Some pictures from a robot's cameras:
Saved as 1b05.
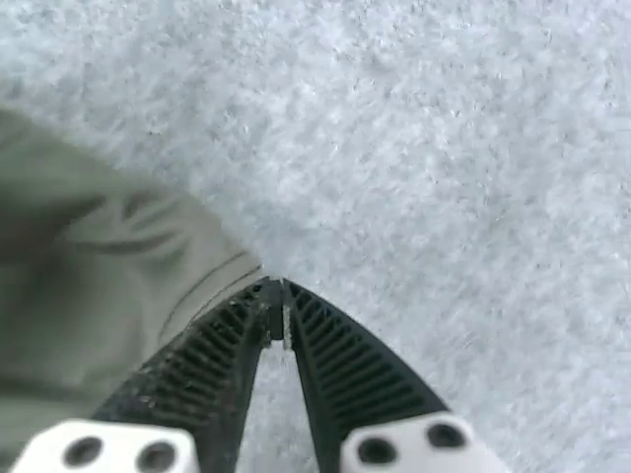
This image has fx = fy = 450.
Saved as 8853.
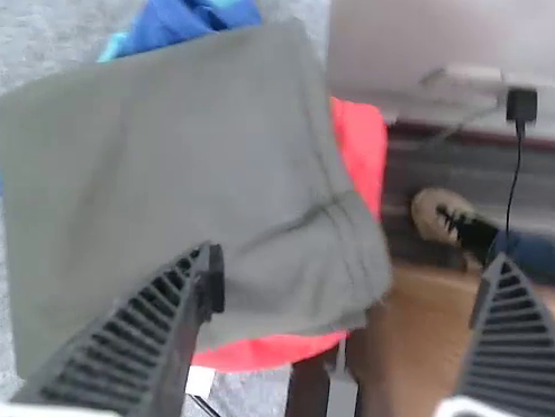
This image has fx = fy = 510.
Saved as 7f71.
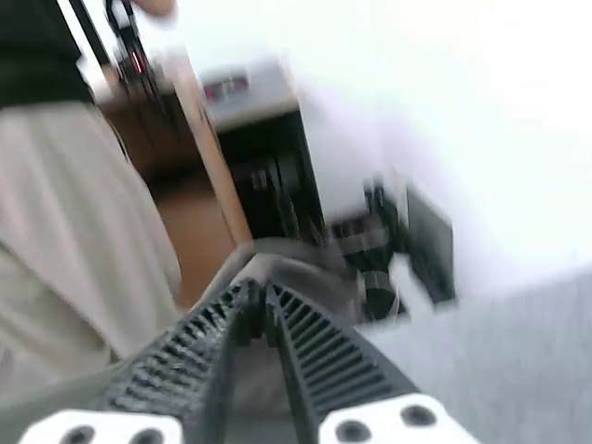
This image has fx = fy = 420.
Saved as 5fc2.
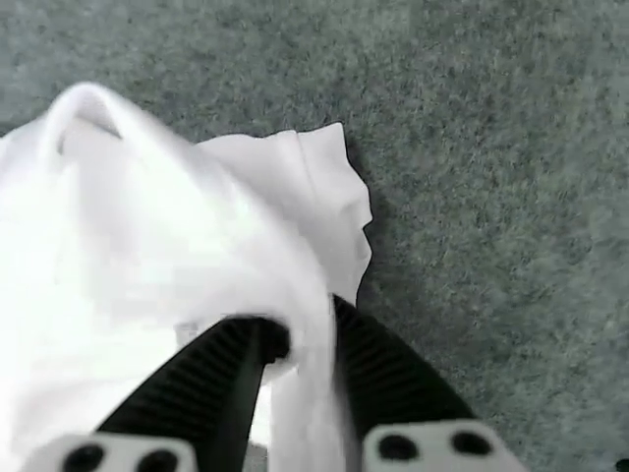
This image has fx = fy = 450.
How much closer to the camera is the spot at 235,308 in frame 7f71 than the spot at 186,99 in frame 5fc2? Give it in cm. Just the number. 7.1
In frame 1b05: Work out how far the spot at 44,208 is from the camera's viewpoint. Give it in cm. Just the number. 16.6
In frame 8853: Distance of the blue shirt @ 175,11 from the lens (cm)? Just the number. 30.6
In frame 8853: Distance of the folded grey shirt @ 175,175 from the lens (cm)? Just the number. 30.1
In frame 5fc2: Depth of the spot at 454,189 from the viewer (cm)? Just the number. 19.4
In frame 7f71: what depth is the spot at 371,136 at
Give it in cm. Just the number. 143.5
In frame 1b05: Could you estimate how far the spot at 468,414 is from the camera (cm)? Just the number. 21.7
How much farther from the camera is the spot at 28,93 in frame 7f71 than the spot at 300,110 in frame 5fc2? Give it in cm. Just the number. 36.3
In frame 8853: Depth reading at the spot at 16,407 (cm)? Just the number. 7.6
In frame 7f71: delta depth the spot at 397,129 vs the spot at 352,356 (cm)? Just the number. 108.2
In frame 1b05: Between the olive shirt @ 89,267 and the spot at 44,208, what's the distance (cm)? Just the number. 2.8
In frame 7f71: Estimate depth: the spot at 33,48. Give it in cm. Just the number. 55.0
